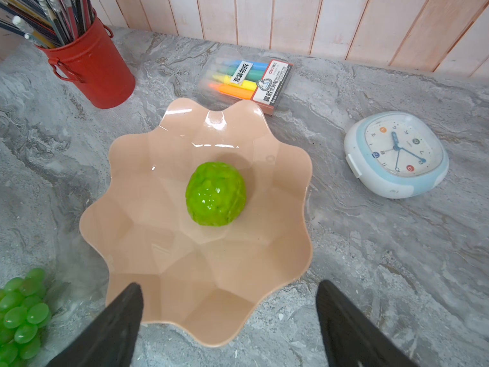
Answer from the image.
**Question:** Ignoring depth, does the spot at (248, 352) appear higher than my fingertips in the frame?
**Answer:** No.

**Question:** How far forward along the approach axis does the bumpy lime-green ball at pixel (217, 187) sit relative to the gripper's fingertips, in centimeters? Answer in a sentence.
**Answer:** Along the gripper's pointing direction, the bumpy lime-green ball at pixel (217, 187) lies ahead of the fingertips by 13.0 cm.

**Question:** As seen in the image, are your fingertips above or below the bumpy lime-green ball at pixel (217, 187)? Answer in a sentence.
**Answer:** In the image, the fingertips are below the bumpy lime-green ball at pixel (217, 187).

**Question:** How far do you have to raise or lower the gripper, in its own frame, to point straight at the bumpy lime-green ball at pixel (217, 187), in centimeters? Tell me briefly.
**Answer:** Shift 2.7 cm down.

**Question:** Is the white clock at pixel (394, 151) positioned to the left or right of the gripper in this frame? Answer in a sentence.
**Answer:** Compared with the jaws, the white clock at pixel (394, 151) is off to the right.

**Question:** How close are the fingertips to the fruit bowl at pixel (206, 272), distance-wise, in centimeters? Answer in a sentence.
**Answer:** The distance from the fingertips to the fruit bowl at pixel (206, 272) is 15.9 cm.

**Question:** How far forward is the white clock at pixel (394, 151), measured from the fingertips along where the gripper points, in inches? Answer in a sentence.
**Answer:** The white clock at pixel (394, 151) lies ahead of the gripper tips, along the gripper axis, by 6.7 in.

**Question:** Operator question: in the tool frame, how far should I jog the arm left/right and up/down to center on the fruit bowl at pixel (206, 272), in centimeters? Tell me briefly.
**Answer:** The gripper should go 2.0 cm left and 11.7 cm down.

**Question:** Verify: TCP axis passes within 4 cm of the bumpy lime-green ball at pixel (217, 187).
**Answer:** Yes.

